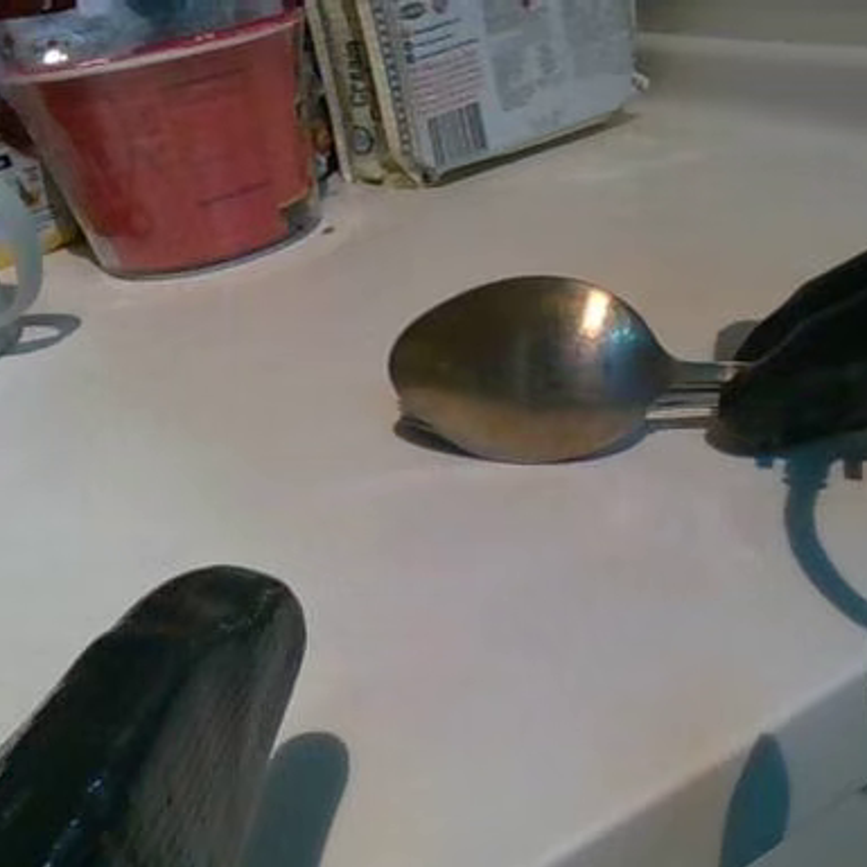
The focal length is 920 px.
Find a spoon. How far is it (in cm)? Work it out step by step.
Location: (524, 369)
Edges: (562, 276), (562, 461)
Apparent size = 461 - 276 = 185 px
Real size: about 4.3 cm
Depth = focal length * real size / apparent size = 920 * 4.3 / 185 = 21.4 cm
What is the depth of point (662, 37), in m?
0.49
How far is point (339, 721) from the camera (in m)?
0.16
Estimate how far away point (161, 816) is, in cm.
6.9
